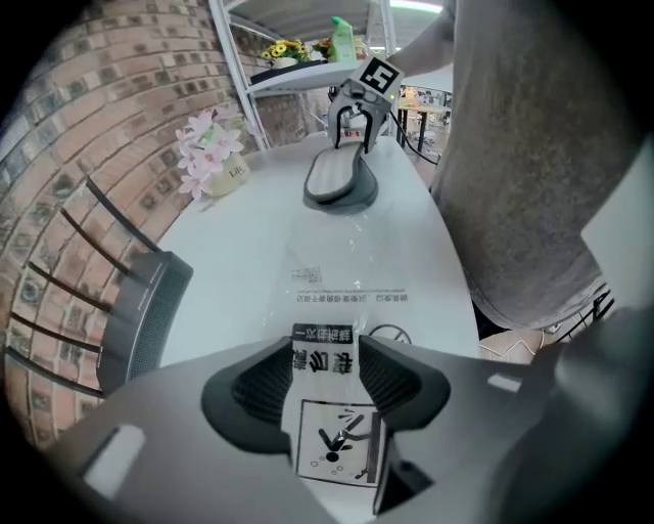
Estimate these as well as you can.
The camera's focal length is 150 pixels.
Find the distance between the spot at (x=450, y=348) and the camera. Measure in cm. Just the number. 10.4
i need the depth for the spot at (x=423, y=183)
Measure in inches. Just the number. 9.4
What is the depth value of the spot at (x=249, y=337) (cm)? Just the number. 13.8
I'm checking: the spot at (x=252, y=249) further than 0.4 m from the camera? No
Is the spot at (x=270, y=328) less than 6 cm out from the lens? No
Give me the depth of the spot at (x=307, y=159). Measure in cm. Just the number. 37.0
